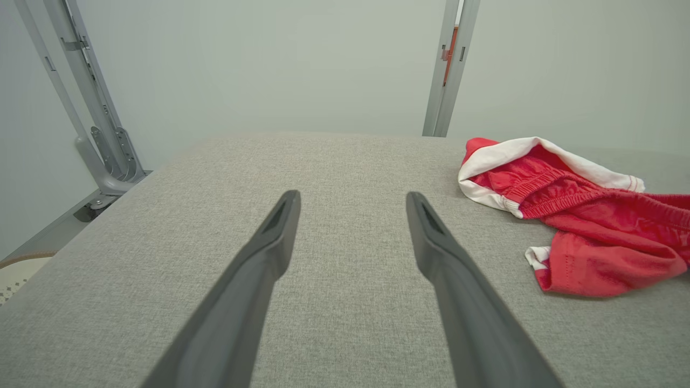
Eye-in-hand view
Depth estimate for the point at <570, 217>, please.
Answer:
It's 25.6 centimeters away.
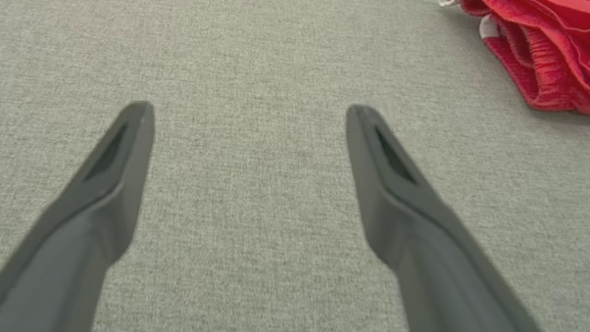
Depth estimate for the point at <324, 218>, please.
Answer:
It's 22.2 centimeters away.
